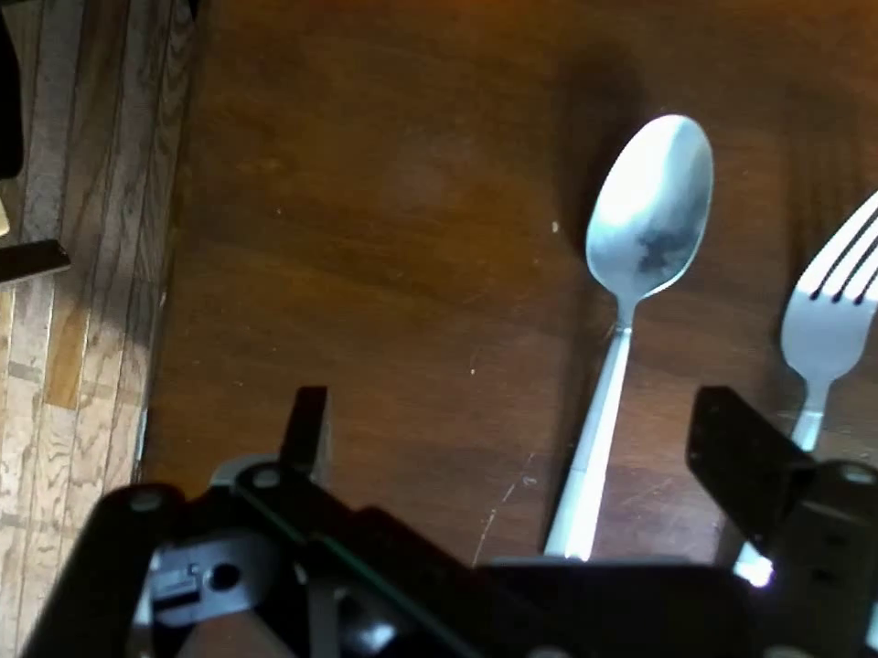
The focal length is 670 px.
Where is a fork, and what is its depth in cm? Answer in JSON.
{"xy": [840, 293], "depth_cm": 21.3}
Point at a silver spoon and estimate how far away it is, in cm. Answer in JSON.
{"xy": [648, 222], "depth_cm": 20.5}
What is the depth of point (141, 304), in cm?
107.4
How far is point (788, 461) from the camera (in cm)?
12.5
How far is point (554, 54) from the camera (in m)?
0.20
